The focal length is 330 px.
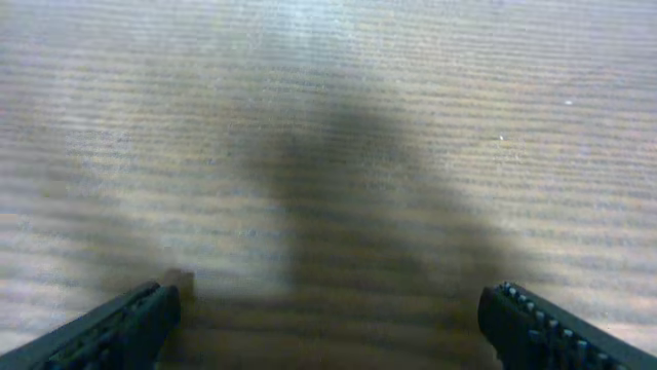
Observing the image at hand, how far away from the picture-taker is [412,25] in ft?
0.51

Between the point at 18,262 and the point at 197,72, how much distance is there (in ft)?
0.30

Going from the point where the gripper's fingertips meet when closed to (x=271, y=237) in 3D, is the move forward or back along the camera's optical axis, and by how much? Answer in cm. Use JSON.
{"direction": "forward", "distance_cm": 1.7}

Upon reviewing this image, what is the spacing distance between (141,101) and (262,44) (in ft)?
0.18

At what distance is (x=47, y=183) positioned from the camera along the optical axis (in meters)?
0.12

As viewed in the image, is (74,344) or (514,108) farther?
(514,108)

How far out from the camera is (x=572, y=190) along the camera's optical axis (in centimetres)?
12.5

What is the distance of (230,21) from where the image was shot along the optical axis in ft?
0.49

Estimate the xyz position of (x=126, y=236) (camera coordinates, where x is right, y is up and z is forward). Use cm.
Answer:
(-6.8, -1.7, 11.0)

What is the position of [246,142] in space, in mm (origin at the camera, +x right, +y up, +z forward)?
(-32, 17, 126)

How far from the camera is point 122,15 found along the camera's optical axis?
0.15 metres

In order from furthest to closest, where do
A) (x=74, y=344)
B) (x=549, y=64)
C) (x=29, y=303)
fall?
1. (x=549, y=64)
2. (x=29, y=303)
3. (x=74, y=344)

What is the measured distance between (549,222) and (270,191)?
0.10 m

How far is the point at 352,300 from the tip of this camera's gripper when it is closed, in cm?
1.3

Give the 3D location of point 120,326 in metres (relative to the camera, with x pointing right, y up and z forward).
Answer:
(-0.044, -0.029, 0.069)

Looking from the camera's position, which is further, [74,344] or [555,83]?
[555,83]

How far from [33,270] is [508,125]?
17.7 centimetres

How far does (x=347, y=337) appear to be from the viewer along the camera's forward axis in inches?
4.00

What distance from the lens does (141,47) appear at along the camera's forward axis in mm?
142

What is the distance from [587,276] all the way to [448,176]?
5.7 cm

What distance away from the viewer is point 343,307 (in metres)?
0.10

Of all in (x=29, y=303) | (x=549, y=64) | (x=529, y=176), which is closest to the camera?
(x=29, y=303)

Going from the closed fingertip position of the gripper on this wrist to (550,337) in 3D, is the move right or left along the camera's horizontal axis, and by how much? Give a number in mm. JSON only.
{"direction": "right", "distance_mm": 46}

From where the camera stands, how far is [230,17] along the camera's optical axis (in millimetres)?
151

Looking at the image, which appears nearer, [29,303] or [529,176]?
[29,303]

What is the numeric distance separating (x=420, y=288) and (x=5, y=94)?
0.17 m

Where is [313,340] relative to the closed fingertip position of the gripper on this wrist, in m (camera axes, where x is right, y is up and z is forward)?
(-0.004, -0.013, 0.006)
